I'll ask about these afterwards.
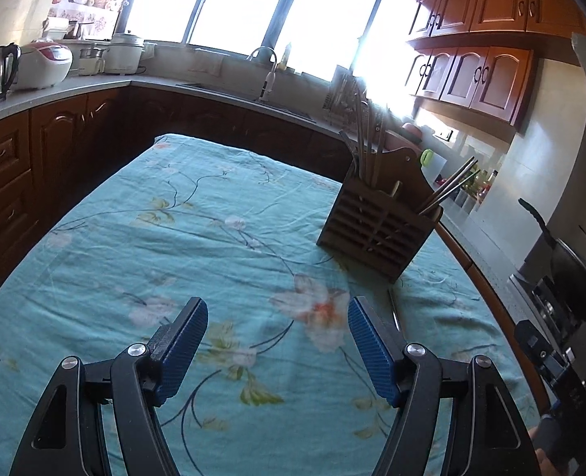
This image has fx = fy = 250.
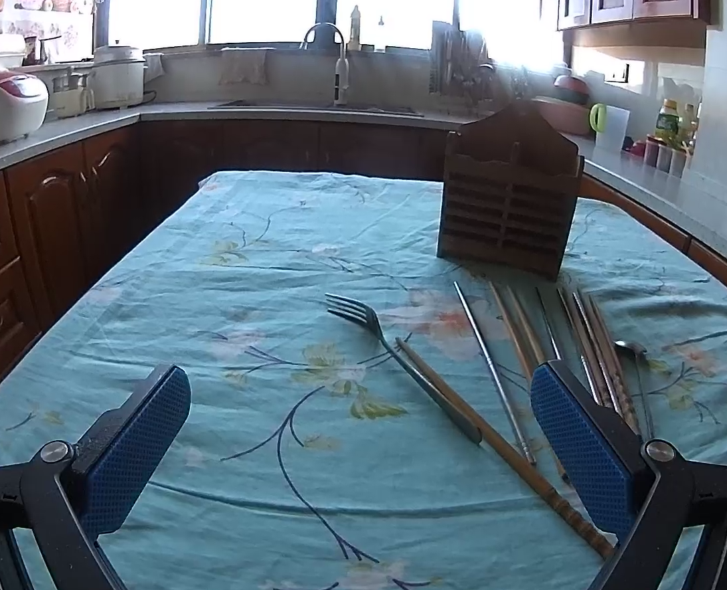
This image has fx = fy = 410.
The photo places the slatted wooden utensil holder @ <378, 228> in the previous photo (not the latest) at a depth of 34.0 centimeters.
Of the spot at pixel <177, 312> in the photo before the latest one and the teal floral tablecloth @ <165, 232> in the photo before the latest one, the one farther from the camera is the teal floral tablecloth @ <165, 232> in the photo before the latest one.
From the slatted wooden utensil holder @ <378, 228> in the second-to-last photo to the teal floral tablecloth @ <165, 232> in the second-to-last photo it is 27.8 centimeters.
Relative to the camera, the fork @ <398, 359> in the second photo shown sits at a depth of 28.6 centimeters.
